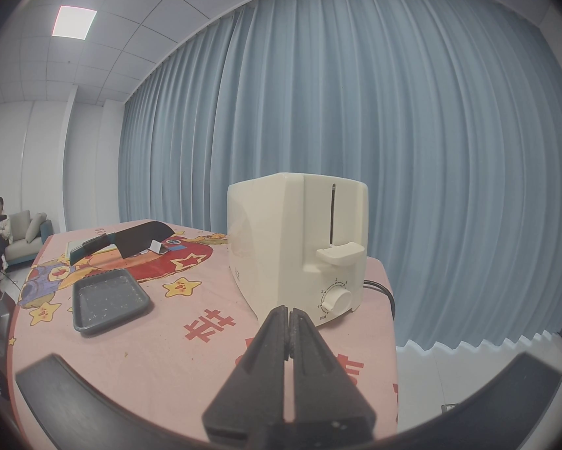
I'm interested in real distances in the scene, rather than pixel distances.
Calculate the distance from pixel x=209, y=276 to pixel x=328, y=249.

22.6 centimeters.

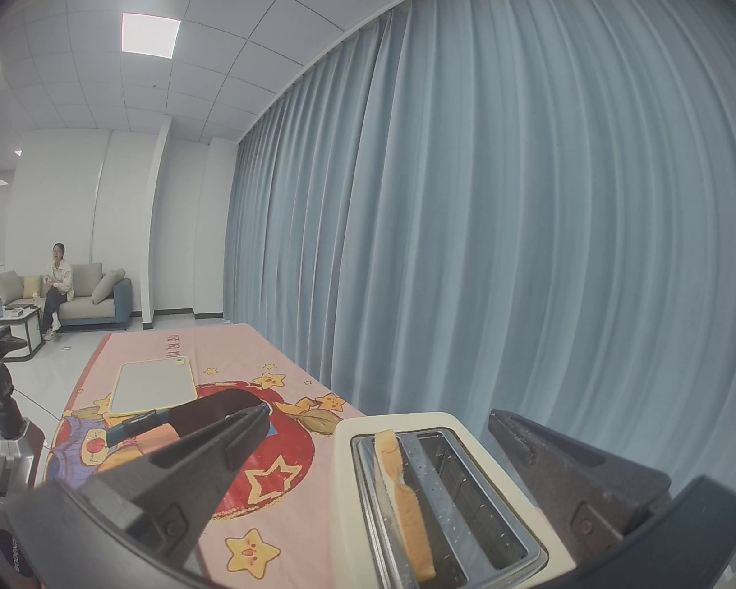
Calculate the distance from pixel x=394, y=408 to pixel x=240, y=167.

368.7 centimeters.

